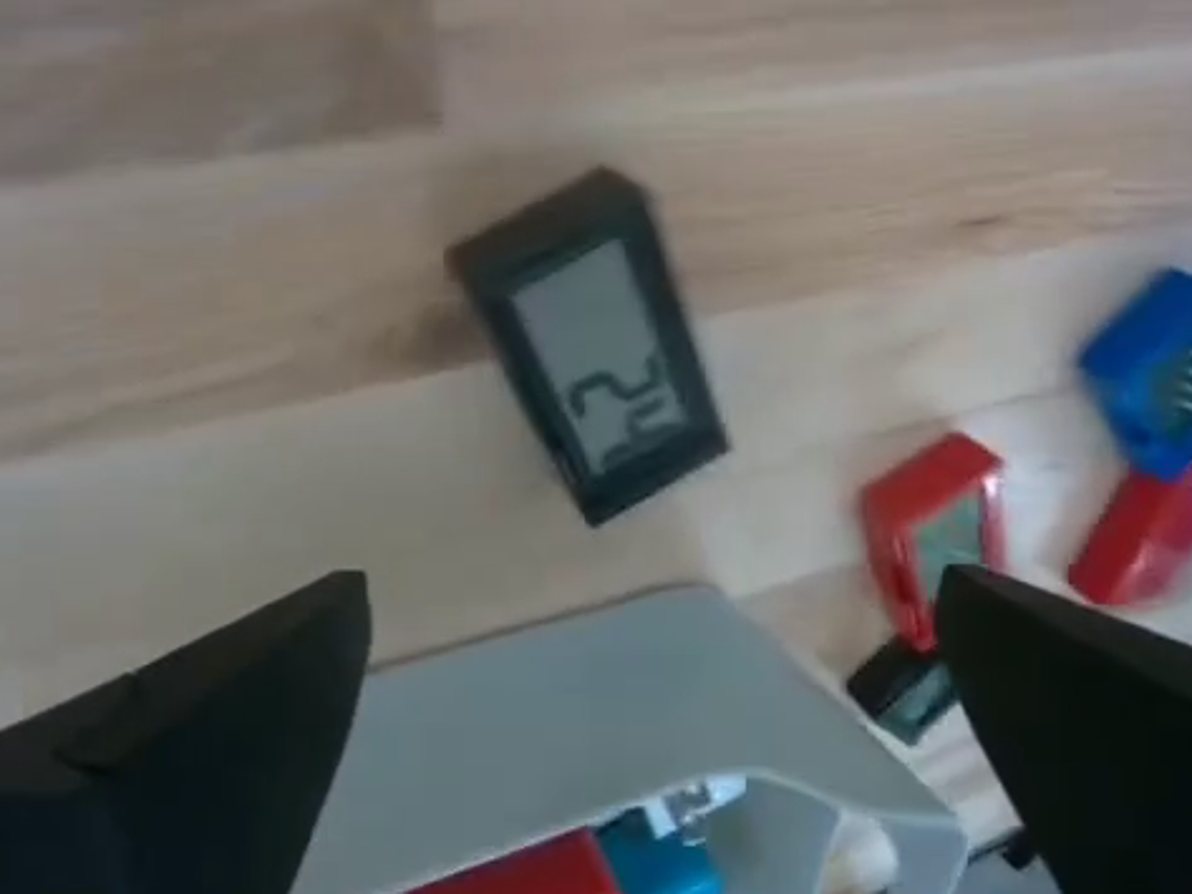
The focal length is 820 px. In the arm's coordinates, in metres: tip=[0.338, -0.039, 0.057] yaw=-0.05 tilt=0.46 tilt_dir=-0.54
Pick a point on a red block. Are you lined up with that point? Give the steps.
Red block: at (1152, 527)
Spot straight below the gripper: (510, 402)
Offset right in the picture: about 0.216 m
Offset up in the picture: about -0.089 m
Picture right, in the arm's axes = (cos(yaw), sin(yaw)) = (cos(-0.05), sin(-0.05)) = (0.999, -0.050)
Picture up, in the arm's axes = (-sin(yaw), cos(yaw)) = (0.050, 0.999)
Move = offset right * picture right + offset up * picture up = 0.216 * (0.999, -0.050) + (-0.089) * (0.050, 0.999) = (0.211, -0.100) m
Goal = tip + move = (0.338, -0.039) + (0.211, -0.100) = (0.549, -0.139) m
Length of the move = sqrt(0.211^2 + (-0.100)^2) = 0.233 m
Lined up (within 0.02 m)? 0.233 >= 0.02, so no
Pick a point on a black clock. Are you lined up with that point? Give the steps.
Black clock: at (565, 275)
Spot straight below the gripper: (510, 402)
Offset right in the picture: about 0.011 m
Offset up in the picture: about 0.026 m
Picture right, in the arm's axes = (cos(yaw), sin(yaw)) = (cos(-0.05), sin(-0.05)) = (0.999, -0.050)
Picture up, in the arm's axes = (-sin(yaw), cos(yaw)) = (0.050, 0.999)
Move = offset right * picture right + offset up * picture up = 0.011 * (0.999, -0.050) + 0.026 * (0.050, 0.999) = (0.012, 0.025) m
Goal = tip + move = (0.338, -0.039) + (0.012, 0.025) = (0.350, -0.014) m
Length of the move = sqrt(0.012^2 + 0.025^2) = 0.028 m
Lined up (within 0.02 m)? 0.028 >= 0.02, so no
